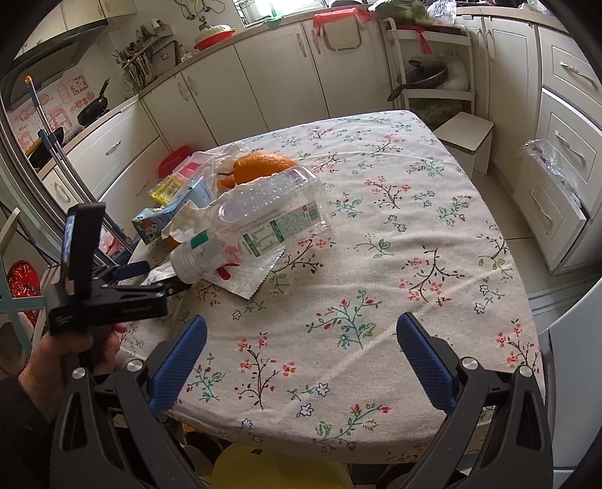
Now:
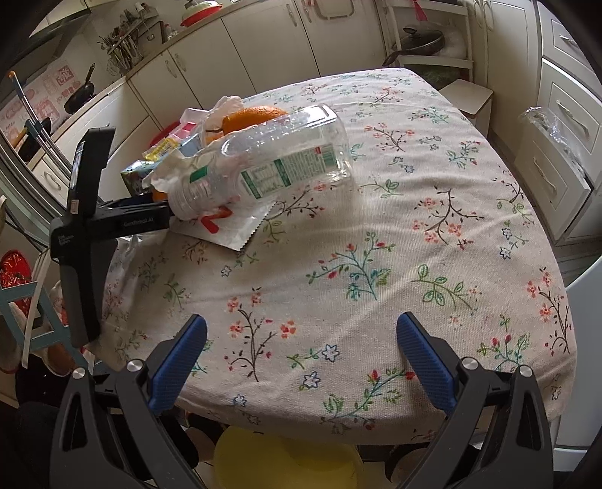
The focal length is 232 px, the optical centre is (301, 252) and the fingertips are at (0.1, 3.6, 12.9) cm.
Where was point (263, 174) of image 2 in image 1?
[261, 234]
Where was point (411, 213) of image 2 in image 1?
[399, 272]
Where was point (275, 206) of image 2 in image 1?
[281, 258]
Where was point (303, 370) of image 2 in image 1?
[300, 402]
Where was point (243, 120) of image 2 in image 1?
[253, 168]
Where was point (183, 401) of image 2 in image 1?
[195, 421]
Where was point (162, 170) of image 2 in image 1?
[178, 221]
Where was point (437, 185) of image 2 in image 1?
[424, 245]
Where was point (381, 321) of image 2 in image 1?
[365, 365]
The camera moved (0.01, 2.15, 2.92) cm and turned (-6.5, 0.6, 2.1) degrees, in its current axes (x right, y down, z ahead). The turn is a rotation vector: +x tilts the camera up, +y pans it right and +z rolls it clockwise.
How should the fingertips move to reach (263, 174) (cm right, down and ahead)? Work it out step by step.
Same point in image 1: (261, 234)
Lens distortion: too large to triangulate
Depth by eye ≈ 16.7 cm
Right of the camera ≈ -2.9 cm
Down from the camera ≈ -5.9 cm
Offset = (right, down, depth) − fingertips = (-2.9, -5.9, 16.7) − (0.1, 3.6, 12.9) = (-3.0, -9.5, 3.8) cm
If I closed now, would that point be between the fingertips? no
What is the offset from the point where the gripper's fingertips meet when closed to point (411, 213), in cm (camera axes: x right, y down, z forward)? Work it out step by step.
Same point in image 1: (399, 272)
Lens distortion: too large to triangulate
Depth by eye ≈ 15.0 cm
Right of the camera ≈ 7.9 cm
Down from the camera ≈ -2.8 cm
Offset = (right, down, depth) − fingertips = (7.9, -2.8, 15.0) − (0.1, 3.6, 12.9) = (7.8, -6.4, 2.1) cm
If I closed now, would that point be between the fingertips? no
